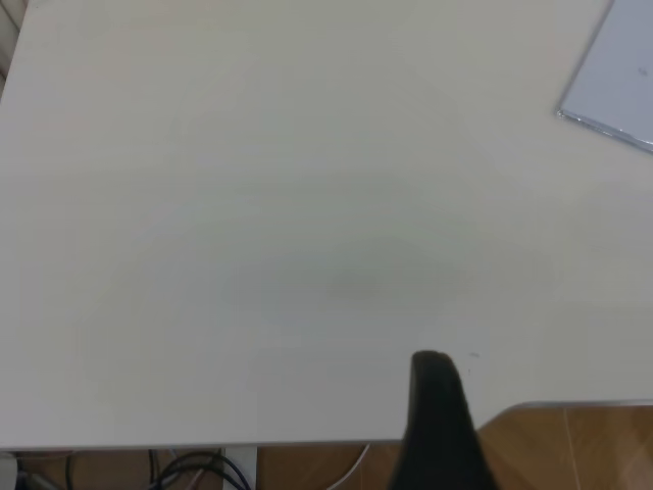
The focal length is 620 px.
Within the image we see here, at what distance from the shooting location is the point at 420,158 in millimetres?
542

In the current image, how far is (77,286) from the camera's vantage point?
0.490 meters

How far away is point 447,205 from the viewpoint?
521 mm

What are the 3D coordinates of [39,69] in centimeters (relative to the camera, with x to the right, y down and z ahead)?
(-27.4, -17.1, 58.9)

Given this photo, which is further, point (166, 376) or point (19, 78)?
point (19, 78)

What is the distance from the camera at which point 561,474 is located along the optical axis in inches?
47.38

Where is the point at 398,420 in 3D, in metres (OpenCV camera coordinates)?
(0.046, 0.118, 0.439)

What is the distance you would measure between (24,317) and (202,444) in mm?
172

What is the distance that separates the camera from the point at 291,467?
48.90 inches

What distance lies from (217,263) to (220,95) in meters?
0.172

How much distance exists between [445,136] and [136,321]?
0.302 m

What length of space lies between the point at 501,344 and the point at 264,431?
0.602 feet

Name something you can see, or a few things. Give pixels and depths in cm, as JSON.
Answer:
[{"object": "bag", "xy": [616, 82], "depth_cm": 57.2}]

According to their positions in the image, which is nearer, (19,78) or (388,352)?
(388,352)

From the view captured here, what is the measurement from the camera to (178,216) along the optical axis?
0.518 m

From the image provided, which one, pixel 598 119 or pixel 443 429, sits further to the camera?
pixel 598 119

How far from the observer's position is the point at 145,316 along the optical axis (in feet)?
1.568

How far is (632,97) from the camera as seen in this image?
0.565 metres
